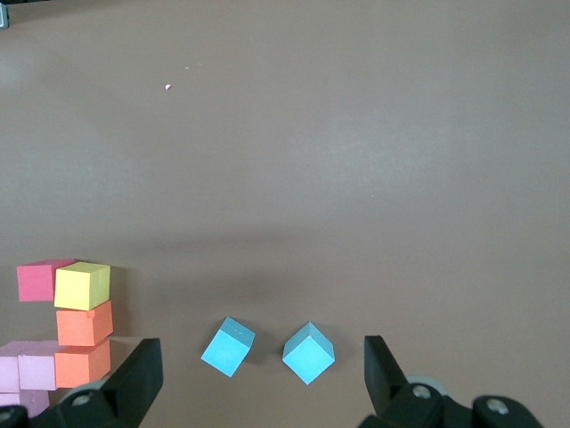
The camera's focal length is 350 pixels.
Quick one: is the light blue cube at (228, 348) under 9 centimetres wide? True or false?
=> True.
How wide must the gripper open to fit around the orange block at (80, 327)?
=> 5.8 centimetres.
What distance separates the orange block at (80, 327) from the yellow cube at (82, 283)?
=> 7.5 centimetres.
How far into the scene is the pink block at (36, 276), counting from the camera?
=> 56.2 centimetres.
